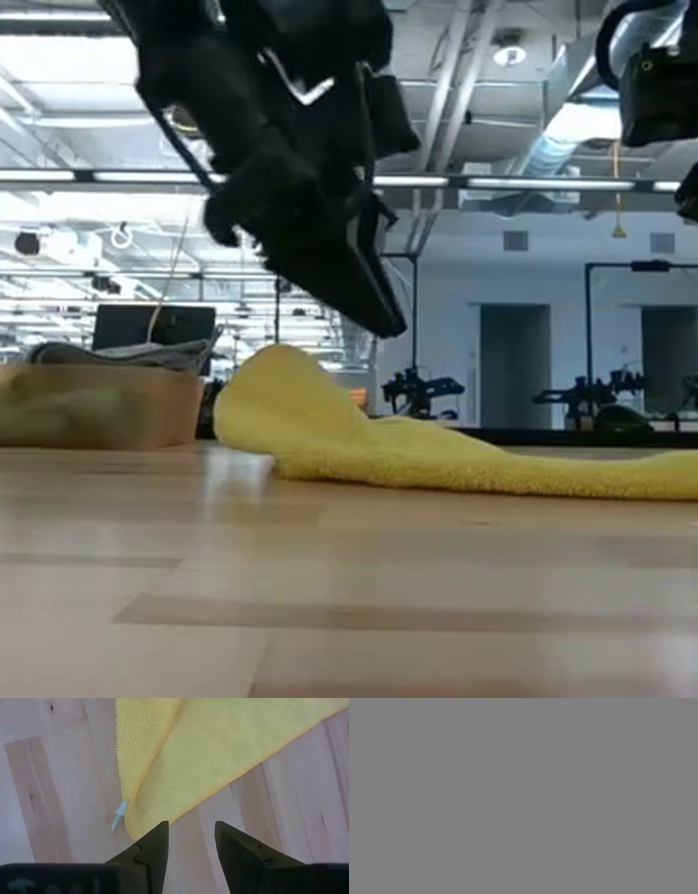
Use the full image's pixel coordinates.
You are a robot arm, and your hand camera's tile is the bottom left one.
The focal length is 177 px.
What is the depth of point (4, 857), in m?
0.181
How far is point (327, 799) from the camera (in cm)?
18.9
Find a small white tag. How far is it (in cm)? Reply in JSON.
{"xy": [121, 815], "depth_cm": 18.4}
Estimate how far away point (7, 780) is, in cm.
18.1
